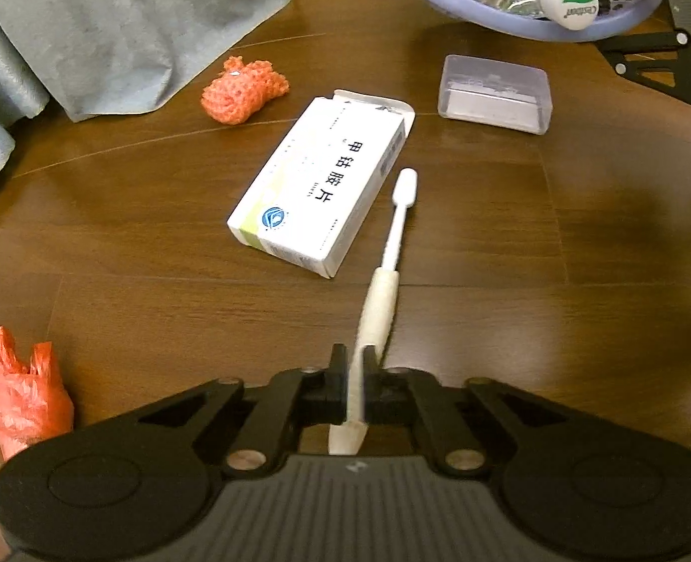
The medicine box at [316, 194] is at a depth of 21 centimeters.
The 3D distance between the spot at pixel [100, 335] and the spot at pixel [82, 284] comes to 6 centimeters.
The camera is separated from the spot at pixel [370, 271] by 21 centimeters.
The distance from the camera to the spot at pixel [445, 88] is 25 centimeters.
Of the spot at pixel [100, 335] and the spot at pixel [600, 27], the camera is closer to the spot at pixel [600, 27].
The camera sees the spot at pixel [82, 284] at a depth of 25 centimeters.
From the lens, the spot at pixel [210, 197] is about 25 centimeters away.
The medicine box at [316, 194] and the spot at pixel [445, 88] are 14 centimeters apart.
